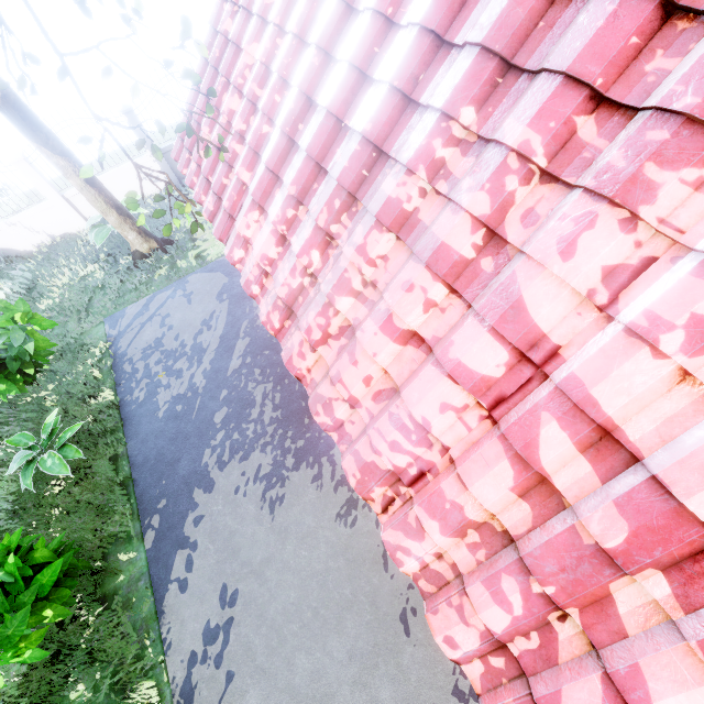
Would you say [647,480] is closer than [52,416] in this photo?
Yes

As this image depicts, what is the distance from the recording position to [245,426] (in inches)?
279

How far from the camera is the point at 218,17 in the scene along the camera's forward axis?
5348 millimetres

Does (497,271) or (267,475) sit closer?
(497,271)

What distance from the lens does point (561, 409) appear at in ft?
6.09

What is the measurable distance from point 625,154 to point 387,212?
1480mm

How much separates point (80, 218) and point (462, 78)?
13.6 m

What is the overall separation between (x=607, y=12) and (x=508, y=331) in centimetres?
167

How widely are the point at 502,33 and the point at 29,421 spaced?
10354 millimetres

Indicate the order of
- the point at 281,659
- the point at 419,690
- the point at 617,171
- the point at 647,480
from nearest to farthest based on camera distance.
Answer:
the point at 647,480 → the point at 617,171 → the point at 419,690 → the point at 281,659

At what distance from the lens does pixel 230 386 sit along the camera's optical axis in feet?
25.1

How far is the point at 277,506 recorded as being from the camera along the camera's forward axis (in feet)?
20.2

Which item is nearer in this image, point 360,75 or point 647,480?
point 647,480

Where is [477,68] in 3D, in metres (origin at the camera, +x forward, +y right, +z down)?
(2.29, 0.82, -1.84)

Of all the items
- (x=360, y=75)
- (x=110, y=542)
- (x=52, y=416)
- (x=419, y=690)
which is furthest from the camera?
(x=52, y=416)

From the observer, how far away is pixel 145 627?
561 centimetres

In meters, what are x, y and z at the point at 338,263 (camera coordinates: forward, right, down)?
(3.16, -0.12, -0.79)

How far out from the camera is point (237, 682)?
16.4 feet

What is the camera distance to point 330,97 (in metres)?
3.29

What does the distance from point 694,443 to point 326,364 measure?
8.25ft

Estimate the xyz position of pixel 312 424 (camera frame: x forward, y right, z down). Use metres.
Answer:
(6.84, -0.76, 1.40)

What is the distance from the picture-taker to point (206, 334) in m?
8.54

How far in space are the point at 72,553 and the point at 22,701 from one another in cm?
224
